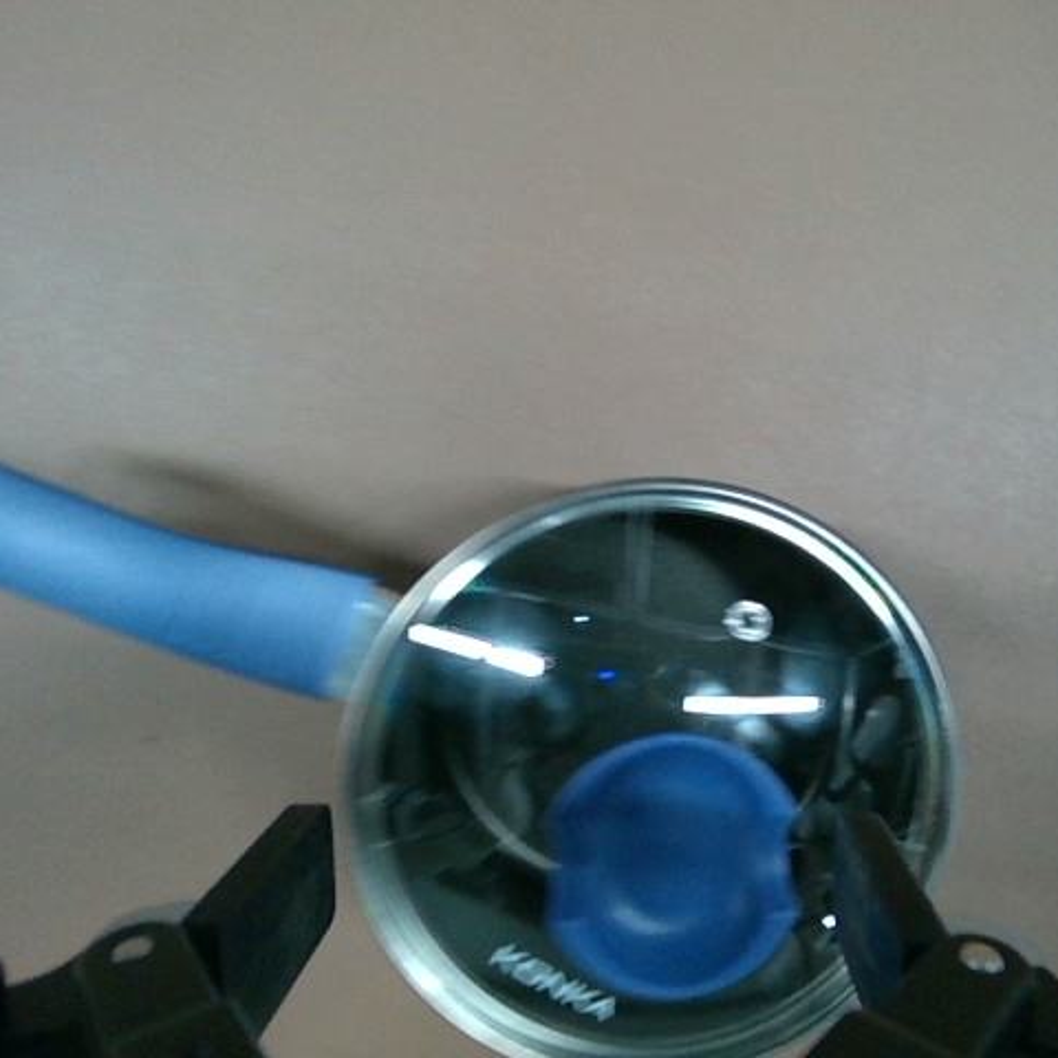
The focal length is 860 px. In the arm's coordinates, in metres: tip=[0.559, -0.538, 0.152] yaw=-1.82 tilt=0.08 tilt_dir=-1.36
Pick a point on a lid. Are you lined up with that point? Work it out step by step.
Lid: at (649, 666)
Spot straight below the gripper: (584, 809)
Gap right in the picture ≈ 0.019 m
Gap up in the picture ≈ 0.021 m
Picture right, in the arm's axes = (cos(yaw), sin(yaw)) = (cos(-1.82), sin(-1.82)) = (-0.247, -0.969)
Picture up, in the arm's axes = (-sin(yaw), cos(yaw)) = (0.969, -0.247)
Move = gap right × picture right + gap up × picture up = 0.019 × (-0.247, -0.969) + 0.021 × (0.969, -0.247) = (0.016, -0.024) m
Target = tip + move = (0.559, -0.538) + (0.016, -0.024) = (0.575, -0.562) m
Length of the move = √(0.016² + (-0.024)²) = 0.029 m
Lined up (within 0.02 m)? 0.029 ≥ 0.02, so no
